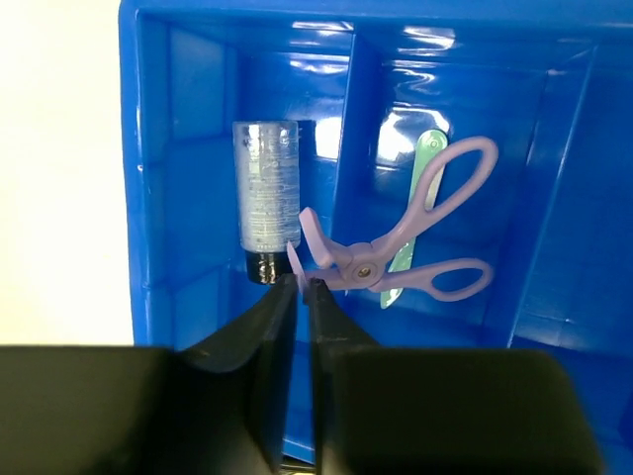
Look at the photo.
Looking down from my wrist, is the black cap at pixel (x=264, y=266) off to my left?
yes
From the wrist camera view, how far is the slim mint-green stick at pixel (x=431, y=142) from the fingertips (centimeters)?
Distance is 10.8 cm.
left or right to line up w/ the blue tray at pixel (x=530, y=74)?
Confirmed: right.
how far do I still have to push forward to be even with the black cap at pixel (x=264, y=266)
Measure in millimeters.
47 mm or so.
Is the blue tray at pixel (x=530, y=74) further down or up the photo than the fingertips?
The blue tray at pixel (x=530, y=74) is further up in the photo.
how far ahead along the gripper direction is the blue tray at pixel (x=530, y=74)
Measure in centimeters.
About 9.6 cm, forward only.
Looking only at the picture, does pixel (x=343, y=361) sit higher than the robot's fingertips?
No.
